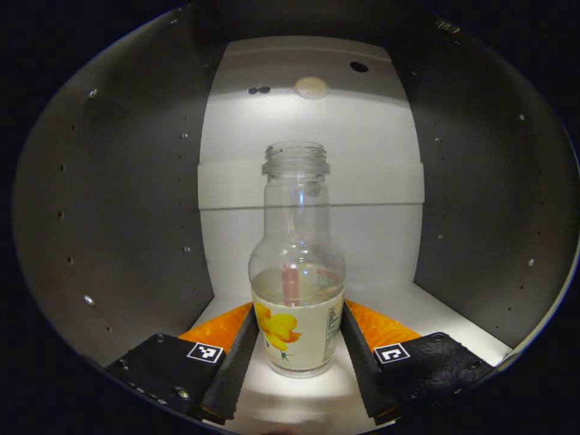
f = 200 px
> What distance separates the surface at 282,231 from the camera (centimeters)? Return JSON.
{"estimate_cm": 10.9}
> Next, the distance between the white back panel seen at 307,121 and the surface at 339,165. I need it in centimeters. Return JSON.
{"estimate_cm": 9.1}
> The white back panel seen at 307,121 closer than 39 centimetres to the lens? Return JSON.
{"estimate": true}
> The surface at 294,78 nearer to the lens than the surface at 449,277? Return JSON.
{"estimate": false}
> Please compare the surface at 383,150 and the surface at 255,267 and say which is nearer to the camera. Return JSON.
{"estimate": "surface at 255,267"}
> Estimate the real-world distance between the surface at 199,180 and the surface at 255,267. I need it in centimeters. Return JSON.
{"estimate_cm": 20.8}
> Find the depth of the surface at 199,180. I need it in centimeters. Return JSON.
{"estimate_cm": 25.8}
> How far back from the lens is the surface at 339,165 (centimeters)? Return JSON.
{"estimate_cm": 25.5}
